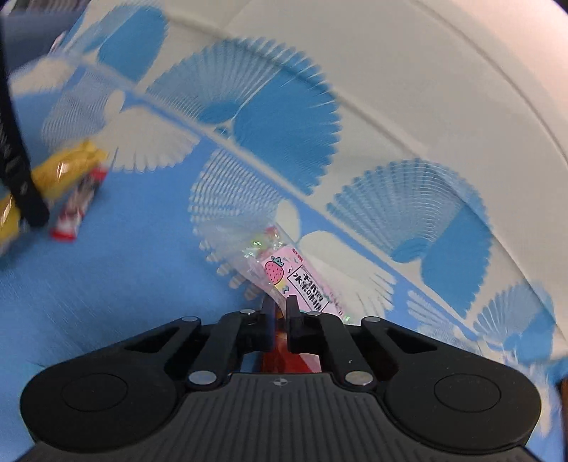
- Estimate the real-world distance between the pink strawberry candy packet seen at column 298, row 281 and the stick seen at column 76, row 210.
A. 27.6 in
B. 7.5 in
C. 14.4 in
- B.
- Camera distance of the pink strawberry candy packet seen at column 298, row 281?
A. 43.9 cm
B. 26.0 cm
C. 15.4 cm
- C.
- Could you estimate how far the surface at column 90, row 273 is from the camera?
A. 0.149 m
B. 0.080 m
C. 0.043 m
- A.
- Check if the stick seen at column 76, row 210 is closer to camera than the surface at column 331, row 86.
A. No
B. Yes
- B.
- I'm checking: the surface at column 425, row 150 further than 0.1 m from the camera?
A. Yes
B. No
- A.
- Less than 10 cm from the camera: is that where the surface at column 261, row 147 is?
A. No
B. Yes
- A.
